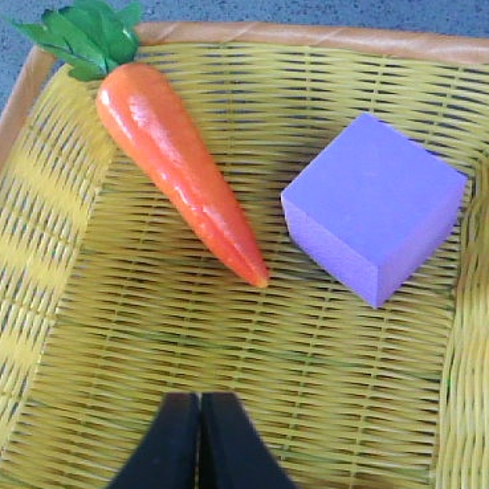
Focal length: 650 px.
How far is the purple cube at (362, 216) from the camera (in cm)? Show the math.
Actual span ≈ 7.5 cm
Edge pixels: (321, 264), (422, 148)
Span in the image = √((422 - 321)² + (264 - 148)²) = 154 px
Distance = focal length · actual span / span in the image = 650 · 7.5 / 154 = 31.7 cm
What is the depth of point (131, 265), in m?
0.381
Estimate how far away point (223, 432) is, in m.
0.095
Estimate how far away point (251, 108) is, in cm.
37.4
